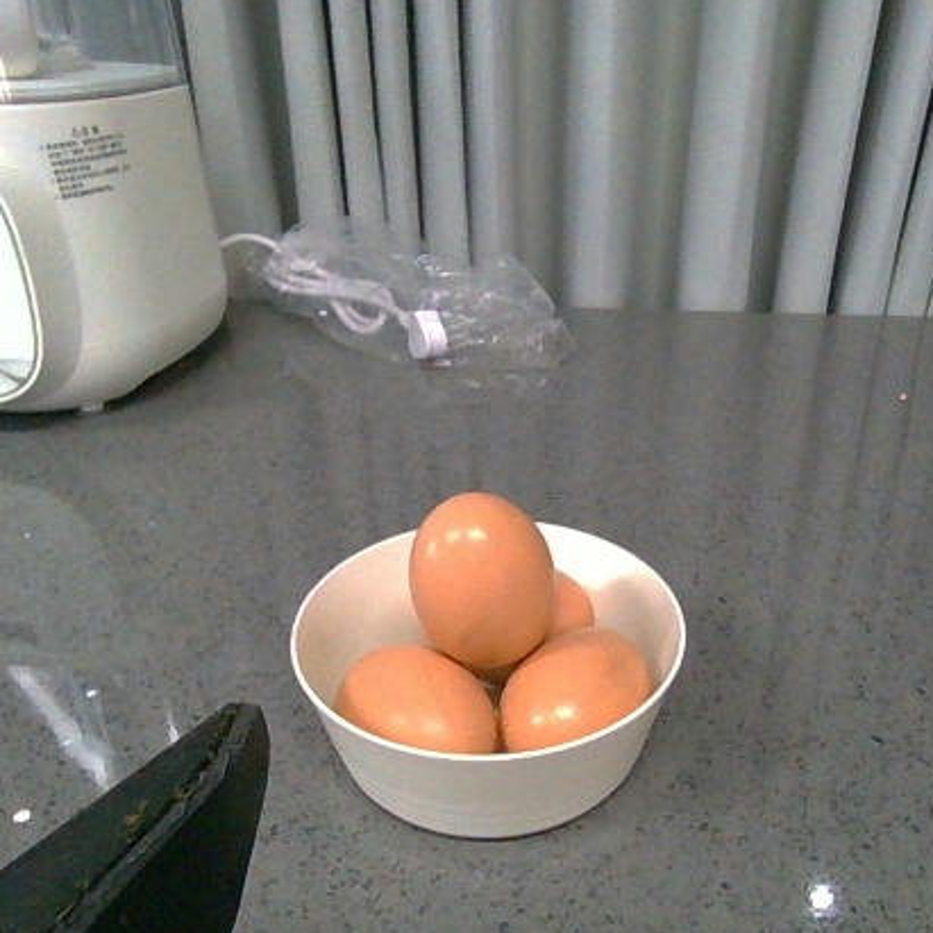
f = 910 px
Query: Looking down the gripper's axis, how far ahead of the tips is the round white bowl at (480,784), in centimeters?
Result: 9.7
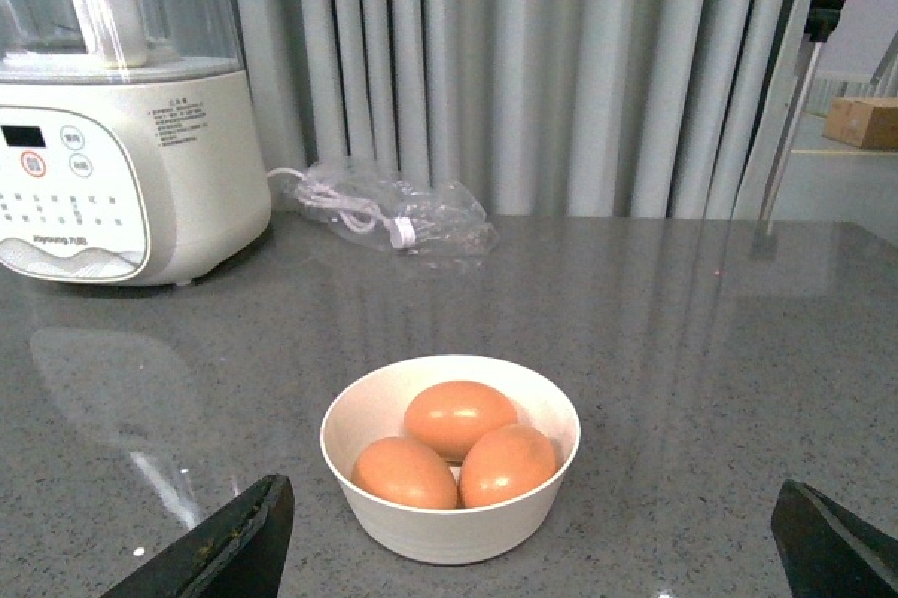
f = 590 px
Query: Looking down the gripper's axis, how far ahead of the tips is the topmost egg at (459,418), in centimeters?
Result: 16.2
